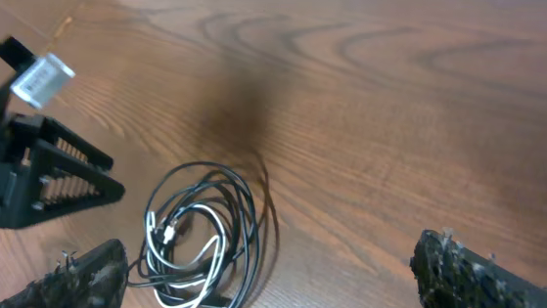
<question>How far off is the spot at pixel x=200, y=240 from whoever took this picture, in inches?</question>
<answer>Depth: 15.7 inches.</answer>
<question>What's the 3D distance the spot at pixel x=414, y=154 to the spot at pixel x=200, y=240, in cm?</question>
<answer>My estimate is 27.1 centimeters.</answer>
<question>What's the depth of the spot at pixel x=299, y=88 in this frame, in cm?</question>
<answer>Maybe 43.2 centimeters.</answer>
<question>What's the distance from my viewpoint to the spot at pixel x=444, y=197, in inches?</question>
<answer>Roughly 12.2 inches.</answer>
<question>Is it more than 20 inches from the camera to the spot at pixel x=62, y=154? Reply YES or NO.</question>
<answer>NO.</answer>
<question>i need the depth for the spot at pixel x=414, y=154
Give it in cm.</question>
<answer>That's 33.8 centimeters.</answer>
